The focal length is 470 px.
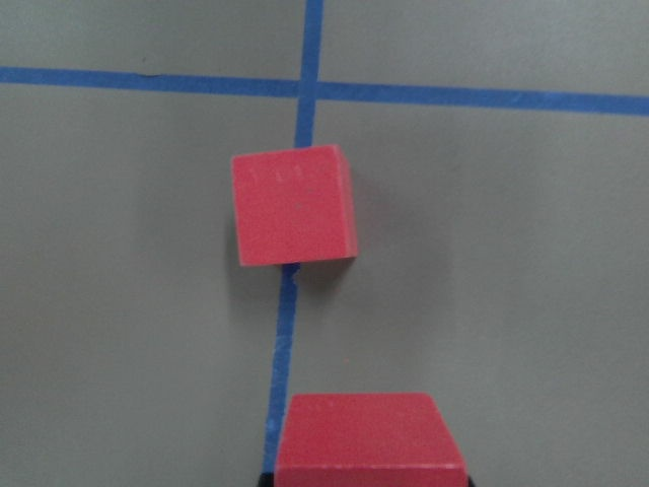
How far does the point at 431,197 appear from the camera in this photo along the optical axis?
247mm

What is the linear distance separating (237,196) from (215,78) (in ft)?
0.30

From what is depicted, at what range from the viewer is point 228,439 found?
0.26 metres

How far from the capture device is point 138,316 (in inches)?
10.64

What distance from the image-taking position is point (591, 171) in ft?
0.77

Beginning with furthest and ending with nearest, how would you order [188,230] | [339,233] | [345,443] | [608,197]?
[188,230], [608,197], [339,233], [345,443]

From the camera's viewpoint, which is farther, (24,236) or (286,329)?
(24,236)

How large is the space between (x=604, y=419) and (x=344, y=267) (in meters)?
0.15

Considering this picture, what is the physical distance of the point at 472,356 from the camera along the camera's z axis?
243mm

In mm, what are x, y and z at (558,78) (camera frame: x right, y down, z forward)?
(119, -83, 238)

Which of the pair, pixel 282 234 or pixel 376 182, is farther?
pixel 376 182

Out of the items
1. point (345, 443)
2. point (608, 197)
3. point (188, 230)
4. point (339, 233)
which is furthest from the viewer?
point (188, 230)

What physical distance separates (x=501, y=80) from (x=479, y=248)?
0.287 ft

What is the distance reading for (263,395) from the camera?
0.26 meters

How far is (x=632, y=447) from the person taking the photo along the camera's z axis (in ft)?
0.76

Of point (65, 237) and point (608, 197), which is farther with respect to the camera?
point (65, 237)

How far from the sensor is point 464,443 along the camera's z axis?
0.24 meters

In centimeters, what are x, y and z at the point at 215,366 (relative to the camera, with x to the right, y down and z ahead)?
(-6.1, 7.0, 26.3)

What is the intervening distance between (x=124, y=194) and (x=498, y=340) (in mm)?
223

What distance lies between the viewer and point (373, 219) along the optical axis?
251 mm

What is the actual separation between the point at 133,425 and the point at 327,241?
16.6 cm

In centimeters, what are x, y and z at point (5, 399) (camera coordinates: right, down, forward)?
(-19.3, 9.5, 28.2)

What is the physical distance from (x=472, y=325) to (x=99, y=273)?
0.696 feet
